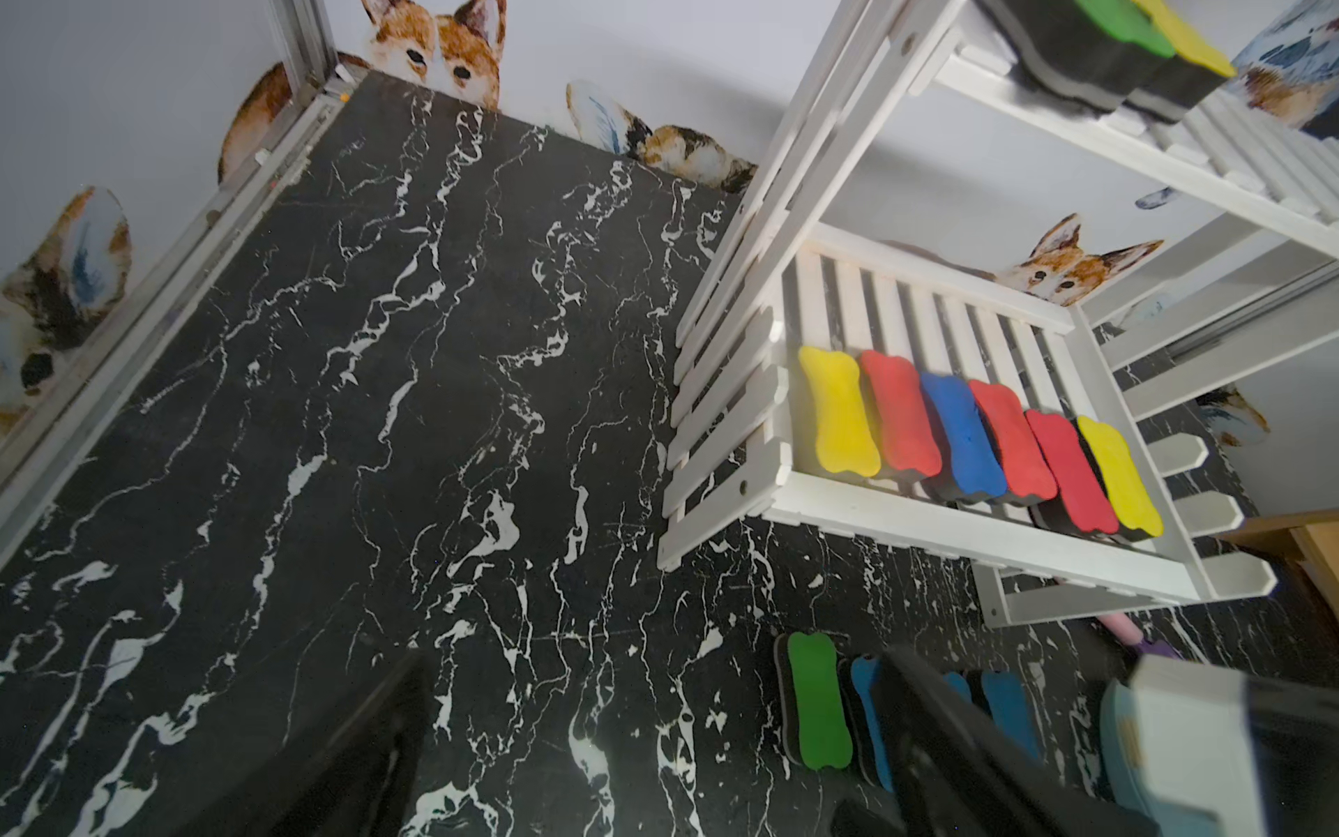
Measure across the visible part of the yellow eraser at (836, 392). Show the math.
True span: about 6.6 cm
Edge pixels: (829, 350), (851, 471)
Span in the image = sqrt((851 - 829)^2 + (471 - 350)^2) = 123 px
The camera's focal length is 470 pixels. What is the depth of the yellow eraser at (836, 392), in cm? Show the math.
Distance from the camera = focal length * true span / span in the image = 470 * 6.6 / 123 = 25.2 cm
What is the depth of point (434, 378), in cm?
35.0
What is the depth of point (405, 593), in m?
0.283
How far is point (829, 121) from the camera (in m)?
0.220
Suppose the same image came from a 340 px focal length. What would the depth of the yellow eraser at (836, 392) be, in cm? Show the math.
Distance from the camera = focal length * true span / span in the image = 340 * 6.6 / 123 = 18.2 cm
